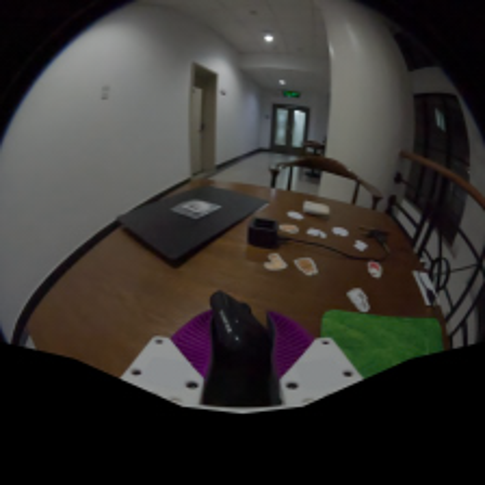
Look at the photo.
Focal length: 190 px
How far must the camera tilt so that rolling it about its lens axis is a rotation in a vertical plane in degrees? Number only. 34
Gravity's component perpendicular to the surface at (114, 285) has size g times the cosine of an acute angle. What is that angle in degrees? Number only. 0
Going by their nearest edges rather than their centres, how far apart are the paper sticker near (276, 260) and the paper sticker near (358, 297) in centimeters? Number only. 10.2
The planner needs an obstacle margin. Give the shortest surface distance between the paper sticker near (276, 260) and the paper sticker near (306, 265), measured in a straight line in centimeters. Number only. 1.4
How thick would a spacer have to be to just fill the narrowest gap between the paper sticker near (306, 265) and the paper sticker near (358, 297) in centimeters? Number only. 5.8
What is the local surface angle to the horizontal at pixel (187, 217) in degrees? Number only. 1
